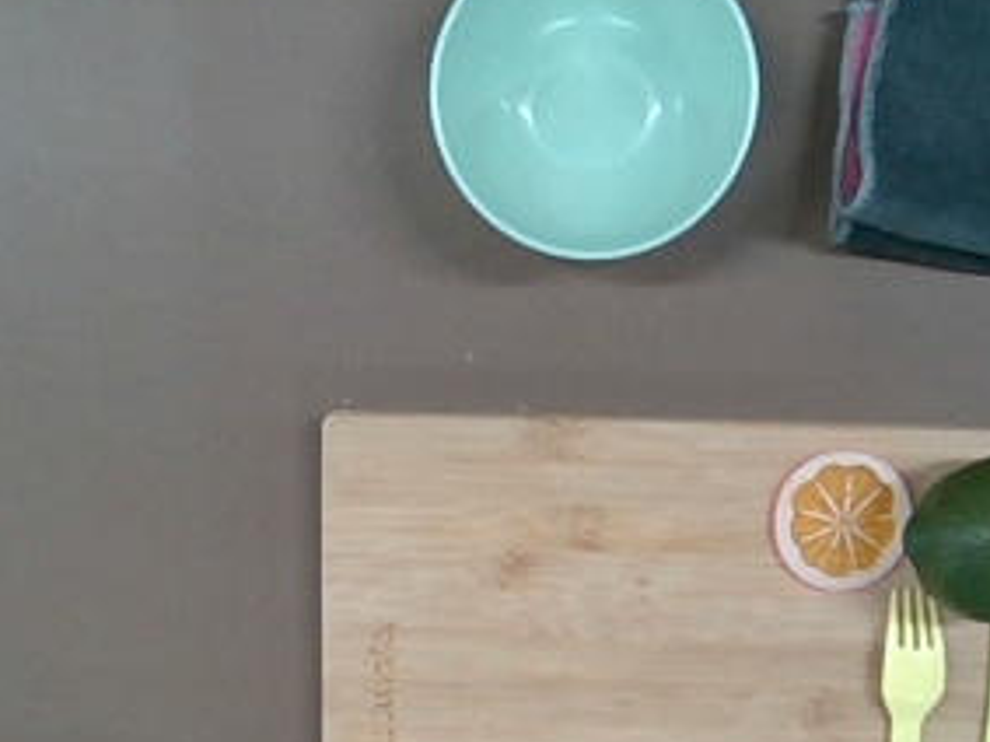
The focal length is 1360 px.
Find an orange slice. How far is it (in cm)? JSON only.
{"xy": [837, 509], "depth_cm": 55.3}
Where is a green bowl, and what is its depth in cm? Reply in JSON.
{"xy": [596, 57], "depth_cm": 53.0}
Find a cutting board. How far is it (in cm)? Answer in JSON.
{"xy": [606, 736], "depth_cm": 57.8}
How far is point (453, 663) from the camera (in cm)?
57.4
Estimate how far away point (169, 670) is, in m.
0.593
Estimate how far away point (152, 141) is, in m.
0.553
